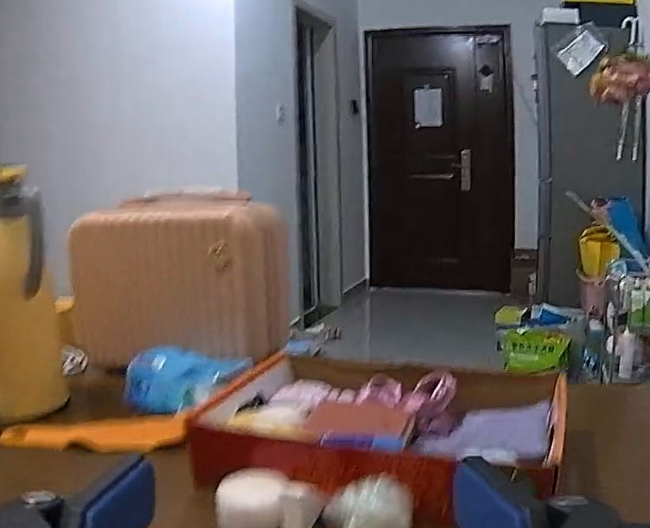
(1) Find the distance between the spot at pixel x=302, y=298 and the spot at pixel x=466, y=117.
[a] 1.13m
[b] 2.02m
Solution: b
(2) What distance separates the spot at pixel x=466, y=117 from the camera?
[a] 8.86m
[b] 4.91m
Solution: b
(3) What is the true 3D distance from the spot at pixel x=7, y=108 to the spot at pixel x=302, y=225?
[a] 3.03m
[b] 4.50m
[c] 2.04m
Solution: c
